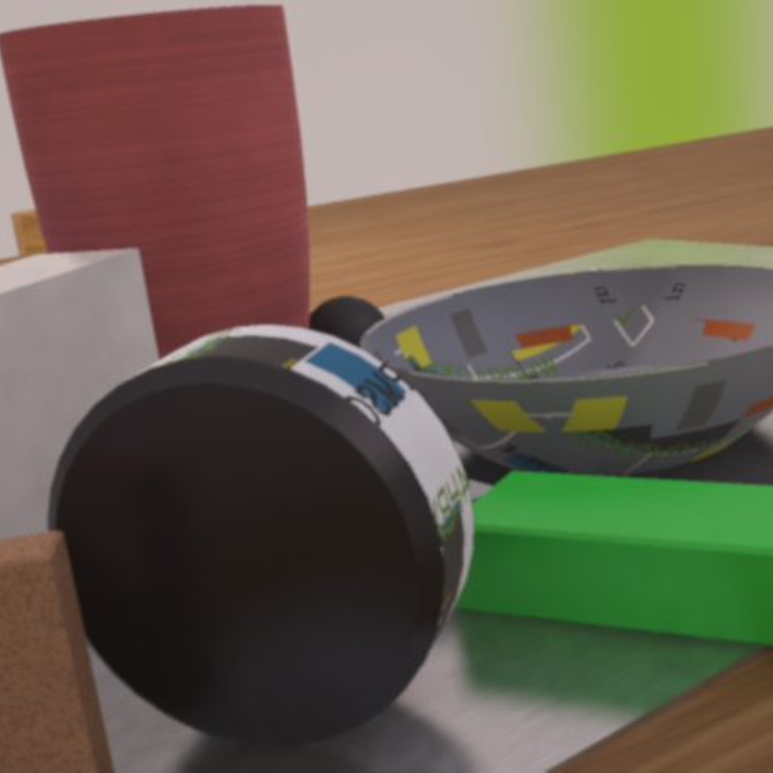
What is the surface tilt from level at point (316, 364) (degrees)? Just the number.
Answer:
28
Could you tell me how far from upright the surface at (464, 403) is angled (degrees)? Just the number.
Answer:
26
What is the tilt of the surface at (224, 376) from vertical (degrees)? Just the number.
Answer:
43
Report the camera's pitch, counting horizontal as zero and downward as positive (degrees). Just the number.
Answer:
15
